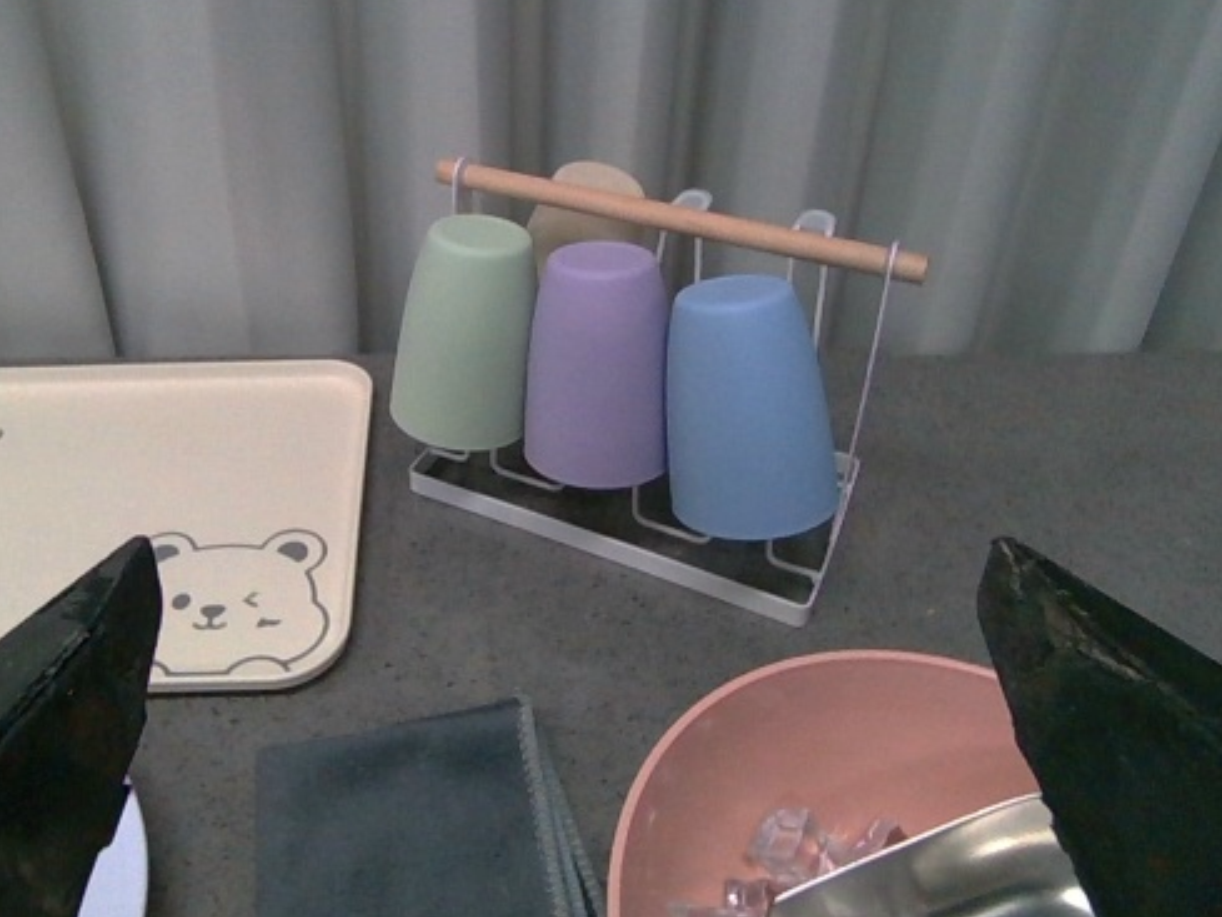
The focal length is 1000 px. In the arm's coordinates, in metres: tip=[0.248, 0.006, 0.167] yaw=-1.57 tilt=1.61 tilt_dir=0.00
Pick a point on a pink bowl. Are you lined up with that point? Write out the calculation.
Pink bowl: at (858, 738)
Spot straight below the gripper: below the image
Offset right in the image ~ 0.123 m
Offset up in the image ~ 0.167 m
Image right, in the arm's axes = (cos(yaw), sin(yaw)) = (cos(-1.57), sin(-1.57)) = (0.001, -1.000)
Image up, in the arm's axes = (-sin(yaw), cos(yaw)) = (1.000, 0.001)
Move = offset right * image right + offset up * image up = 0.123 * (0.001, -1.000) + 0.167 * (1.000, 0.001) = (0.167, -0.123) m
New position = tip + move = (0.248, 0.006) + (0.167, -0.123) = (0.415, -0.117) m
Length of the move = sqrt(0.167**2 + (-0.123)**2) = 0.207 m
Lined up (within 0.02 m)? 0.207 >= 0.02, so no
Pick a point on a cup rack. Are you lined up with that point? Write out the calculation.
Cup rack: at (630, 528)
Spot straight below the gripper: below the image
Offset right in the image ~ 0.069 m
Offset up in the image ~ 0.348 m
Image right, in the arm's axes = (cos(yaw), sin(yaw)) = (cos(-1.57), sin(-1.57)) = (0.001, -1.000)
Image up, in the arm's axes = (-sin(yaw), cos(yaw)) = (1.000, 0.001)
Move = offset right * image right + offset up * image up = 0.069 * (0.001, -1.000) + 0.348 * (1.000, 0.001) = (0.348, -0.069) m
New position = tip + move = (0.248, 0.006) + (0.348, -0.069) = (0.596, -0.063) m
Length of the move = sqrt(0.348**2 + (-0.069)**2) = 0.355 m
Lined up (within 0.02 m)? 0.355 >= 0.02, so no
